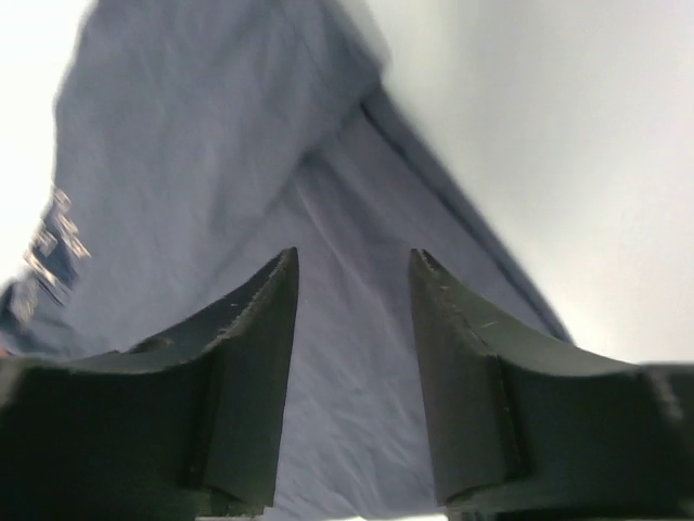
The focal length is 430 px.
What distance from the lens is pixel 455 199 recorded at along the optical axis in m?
0.194

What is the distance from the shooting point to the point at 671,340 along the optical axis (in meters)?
0.163

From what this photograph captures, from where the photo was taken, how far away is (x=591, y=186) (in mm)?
165

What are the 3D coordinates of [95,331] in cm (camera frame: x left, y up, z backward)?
(21.9, -6.9, -34.6)

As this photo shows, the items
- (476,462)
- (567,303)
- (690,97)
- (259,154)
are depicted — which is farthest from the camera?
(259,154)

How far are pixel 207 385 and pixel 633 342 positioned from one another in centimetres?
17.8

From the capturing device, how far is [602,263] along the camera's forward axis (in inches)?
6.67

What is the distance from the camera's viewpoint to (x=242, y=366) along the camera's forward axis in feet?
0.265

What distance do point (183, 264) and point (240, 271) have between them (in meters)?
0.043

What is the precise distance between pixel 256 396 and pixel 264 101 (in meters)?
0.169

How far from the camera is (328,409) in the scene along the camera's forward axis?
10.35 inches

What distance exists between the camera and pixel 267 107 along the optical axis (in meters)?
0.217

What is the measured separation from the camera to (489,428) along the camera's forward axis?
0.062 m

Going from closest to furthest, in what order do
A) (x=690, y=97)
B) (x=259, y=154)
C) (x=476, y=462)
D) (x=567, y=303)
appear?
(x=476, y=462) → (x=690, y=97) → (x=567, y=303) → (x=259, y=154)

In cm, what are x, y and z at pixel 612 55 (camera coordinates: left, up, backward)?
(-9.7, 7.2, -15.2)

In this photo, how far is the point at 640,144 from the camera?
153 mm

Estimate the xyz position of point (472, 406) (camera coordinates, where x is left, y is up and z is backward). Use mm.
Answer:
(-21, -27, -70)

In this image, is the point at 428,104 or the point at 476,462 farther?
the point at 428,104

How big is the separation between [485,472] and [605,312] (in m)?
0.138

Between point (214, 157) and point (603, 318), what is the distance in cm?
21.5

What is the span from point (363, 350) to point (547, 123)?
0.488 ft

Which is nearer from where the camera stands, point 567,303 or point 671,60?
point 671,60

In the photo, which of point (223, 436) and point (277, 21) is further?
point (277, 21)
